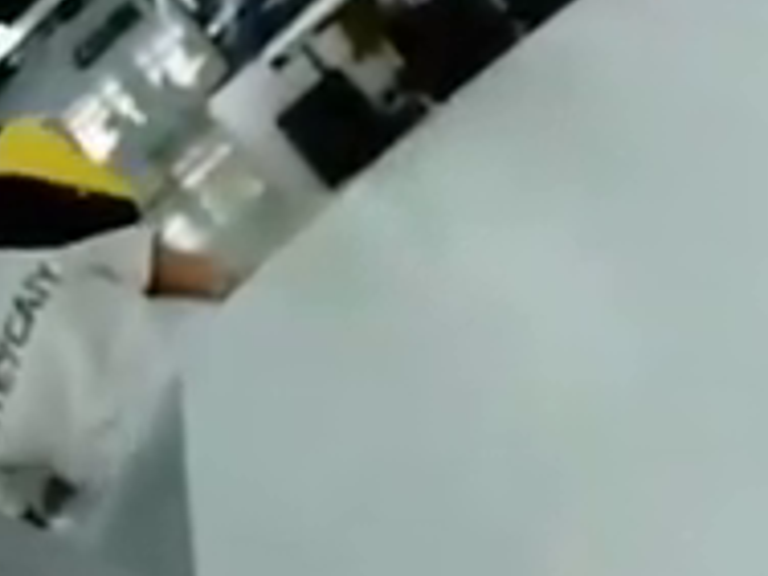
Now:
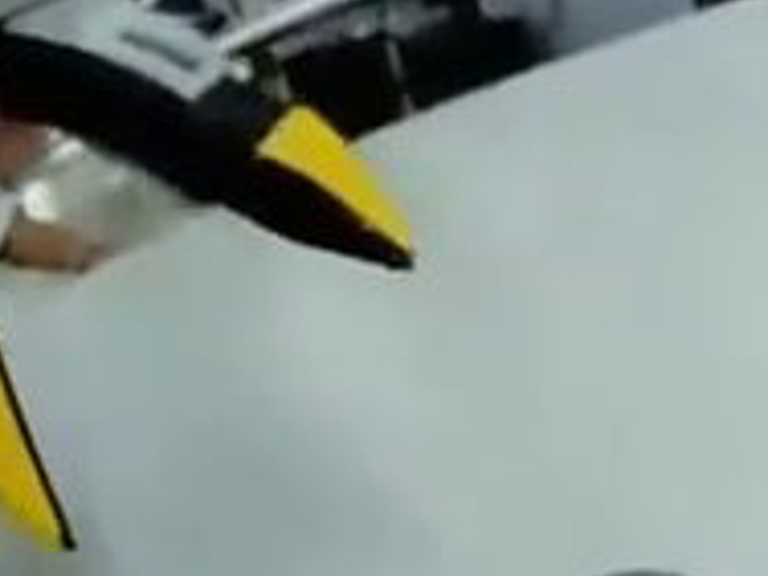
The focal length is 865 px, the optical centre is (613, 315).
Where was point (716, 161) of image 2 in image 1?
out of view
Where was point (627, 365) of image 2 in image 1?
out of view
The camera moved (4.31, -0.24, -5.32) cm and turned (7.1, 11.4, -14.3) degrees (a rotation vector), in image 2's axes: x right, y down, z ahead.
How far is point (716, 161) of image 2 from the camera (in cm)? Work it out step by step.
Same point in image 1: out of view, so can't triangulate
Estimated depth ~ 41.5 cm
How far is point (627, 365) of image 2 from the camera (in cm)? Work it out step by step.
Same point in image 1: out of view, so can't triangulate
Estimated depth ~ 27.3 cm
